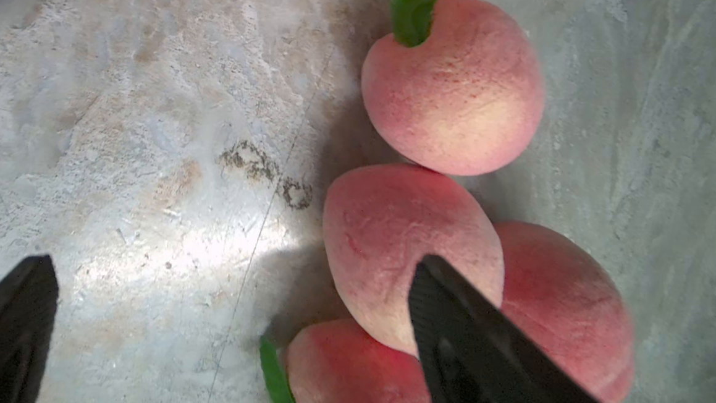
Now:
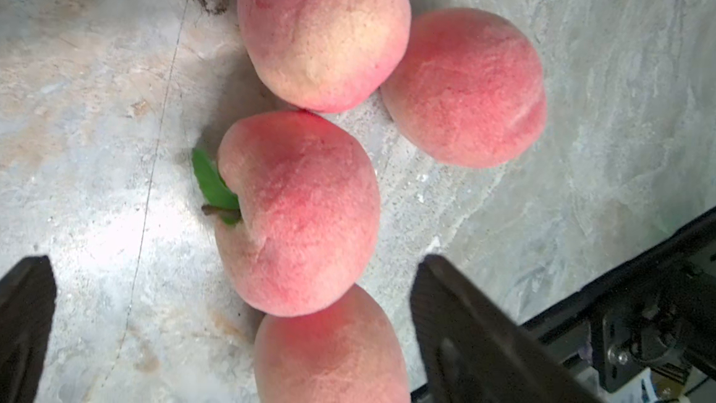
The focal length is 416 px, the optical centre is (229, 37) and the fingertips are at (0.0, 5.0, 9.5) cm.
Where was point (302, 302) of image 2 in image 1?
out of view
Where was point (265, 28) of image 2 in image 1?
[357, 273]
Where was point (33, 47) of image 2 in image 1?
[128, 239]
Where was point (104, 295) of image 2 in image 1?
out of view
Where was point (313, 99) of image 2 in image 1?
[396, 348]
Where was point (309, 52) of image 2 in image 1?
[400, 317]
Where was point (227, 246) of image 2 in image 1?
out of view
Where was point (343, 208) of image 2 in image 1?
out of view
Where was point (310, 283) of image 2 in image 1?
out of view
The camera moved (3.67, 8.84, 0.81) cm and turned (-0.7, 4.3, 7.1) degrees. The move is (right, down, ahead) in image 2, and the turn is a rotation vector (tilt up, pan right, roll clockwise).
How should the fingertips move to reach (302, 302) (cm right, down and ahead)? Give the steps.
Match in image 1: out of view, so can't triangulate
Depth by eye ≈ 16.5 cm
Right of the camera ≈ 2.9 cm
Down from the camera ≈ 9.8 cm
Offset = (right, down, depth) - fingertips = (2.9, 9.8, 16.5) - (0.0, 5.0, 9.5) = (2.9, 4.8, 7.0) cm
Is that point where the fingertips would close? no
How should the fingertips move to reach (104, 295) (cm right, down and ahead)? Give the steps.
Match in image 1: out of view, so can't triangulate
Depth by eye ≈ 20.2 cm
Right of the camera ≈ -6.1 cm
Down from the camera ≈ 11.7 cm
Offset = (right, down, depth) - fingertips = (-6.1, 11.7, 20.2) - (0.0, 5.0, 9.5) = (-6.1, 6.7, 10.7) cm
Is that point where the fingertips would close? no
